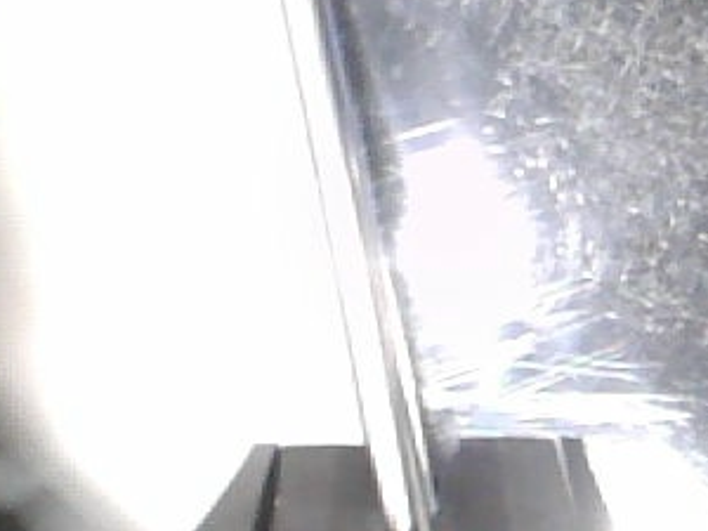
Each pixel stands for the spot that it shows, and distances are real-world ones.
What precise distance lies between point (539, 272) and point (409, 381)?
0.103 ft

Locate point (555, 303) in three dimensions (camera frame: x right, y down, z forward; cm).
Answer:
(3.1, 0.6, 17.9)

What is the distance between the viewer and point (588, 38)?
0.183 meters

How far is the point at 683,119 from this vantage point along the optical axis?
0.184 m

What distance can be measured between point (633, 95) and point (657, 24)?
0.013m

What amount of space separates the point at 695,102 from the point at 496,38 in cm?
3.4

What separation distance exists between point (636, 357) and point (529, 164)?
0.113 feet

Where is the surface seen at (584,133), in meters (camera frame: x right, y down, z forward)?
(0.037, -0.021, 0.182)

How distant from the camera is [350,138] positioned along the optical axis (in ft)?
0.585

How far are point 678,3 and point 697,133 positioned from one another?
0.071ft

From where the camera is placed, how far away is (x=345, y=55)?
180 mm

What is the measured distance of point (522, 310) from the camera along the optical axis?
0.583 feet

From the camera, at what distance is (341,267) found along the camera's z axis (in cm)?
17.6

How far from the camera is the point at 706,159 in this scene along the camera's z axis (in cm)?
18.5

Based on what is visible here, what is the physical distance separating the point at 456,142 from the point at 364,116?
1.5 centimetres

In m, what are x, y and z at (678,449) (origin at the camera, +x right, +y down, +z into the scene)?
(0.050, 0.028, 0.181)

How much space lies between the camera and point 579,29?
18.3 cm

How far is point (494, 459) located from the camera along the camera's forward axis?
0.110 meters
